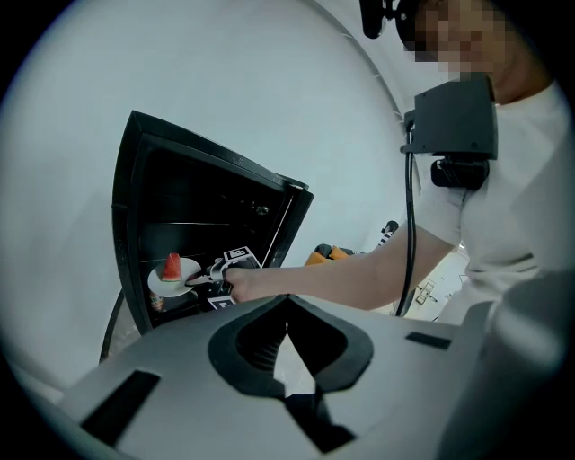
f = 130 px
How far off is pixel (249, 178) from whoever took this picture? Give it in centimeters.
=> 25.8 cm
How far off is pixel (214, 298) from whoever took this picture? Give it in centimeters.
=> 21.8 cm
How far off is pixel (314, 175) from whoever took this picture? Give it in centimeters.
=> 110.6 cm
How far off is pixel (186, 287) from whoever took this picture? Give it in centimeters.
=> 28.9 cm
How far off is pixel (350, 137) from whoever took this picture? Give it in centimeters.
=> 110.0 cm
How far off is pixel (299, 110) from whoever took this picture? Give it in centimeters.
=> 78.0 cm
